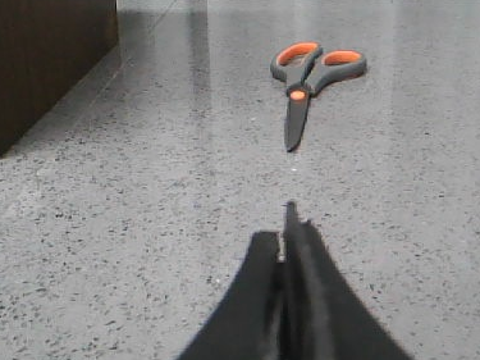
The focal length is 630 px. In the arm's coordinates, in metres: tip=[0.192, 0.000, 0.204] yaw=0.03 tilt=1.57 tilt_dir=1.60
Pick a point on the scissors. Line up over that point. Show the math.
Scissors: pixel (306, 81)
Where the gripper would land: below the picture
Offset right in the picture ~ 0.016 m
Offset up in the picture ~ 0.365 m
Picture right, in the arm's axes = (cos(yaw), sin(yaw)) = (cos(0.03), sin(0.03)) = (1.000, 0.030)
Picture up, in the arm's axes = (-sin(yaw), cos(yaw)) = (-0.030, 1.000)
Move = offset right * picture right + offset up * picture up = 0.016 * (1.000, 0.030) + 0.365 * (-0.030, 1.000) = (0.005, 0.365) m
Target = tip + move = (0.192, 0.000) + (0.005, 0.365) = (0.197, 0.365) m
Distance to move = sqrt(0.005**2 + 0.365**2) = 0.365 m
Lined up before moving (within 0.02 m)? 0.365 >= 0.02, so no
